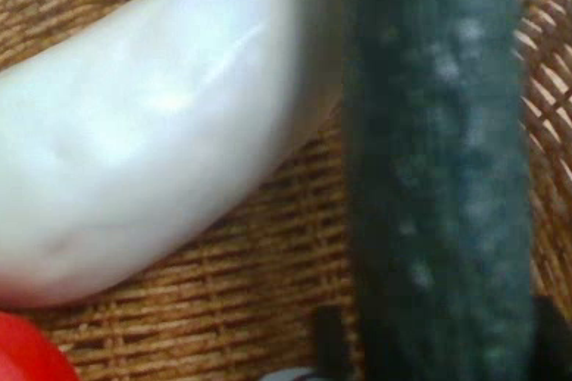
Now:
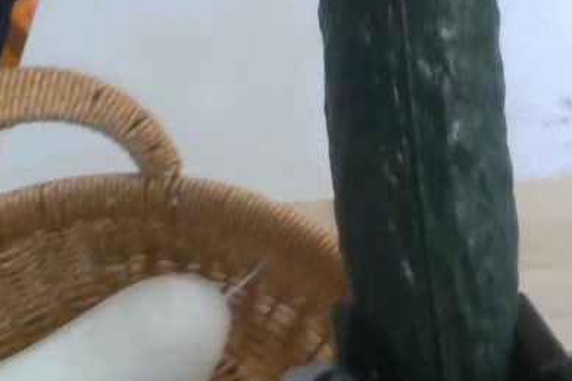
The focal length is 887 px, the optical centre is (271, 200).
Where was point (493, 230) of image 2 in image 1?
moved
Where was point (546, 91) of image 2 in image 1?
out of view
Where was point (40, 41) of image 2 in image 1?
out of view
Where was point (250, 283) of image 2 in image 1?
out of view
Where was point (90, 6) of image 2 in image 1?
out of view
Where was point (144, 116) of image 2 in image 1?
out of view
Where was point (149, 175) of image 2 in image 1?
out of view
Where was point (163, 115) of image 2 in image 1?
out of view
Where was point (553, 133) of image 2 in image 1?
out of view
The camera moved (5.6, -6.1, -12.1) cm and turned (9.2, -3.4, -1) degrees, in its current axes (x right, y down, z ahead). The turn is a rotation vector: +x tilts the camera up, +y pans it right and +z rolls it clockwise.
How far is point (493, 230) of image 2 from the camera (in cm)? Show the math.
Same point in image 1: it moved, so can't triangulate
Estimated depth ≈ 15.0 cm
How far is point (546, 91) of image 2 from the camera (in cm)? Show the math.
Same point in image 1: out of view, so can't triangulate
Estimated depth ≈ 47.2 cm
